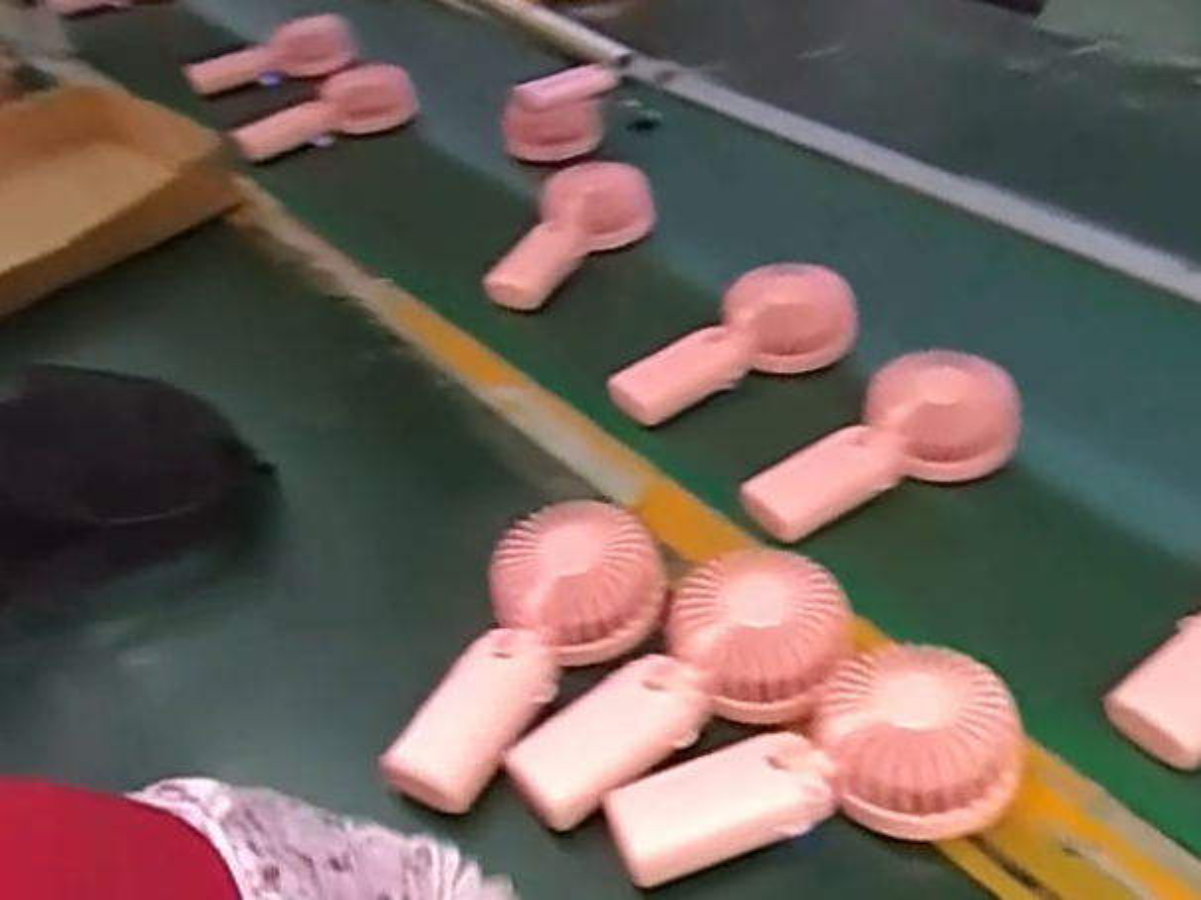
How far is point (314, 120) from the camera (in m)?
1.09
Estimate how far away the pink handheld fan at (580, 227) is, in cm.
94.1
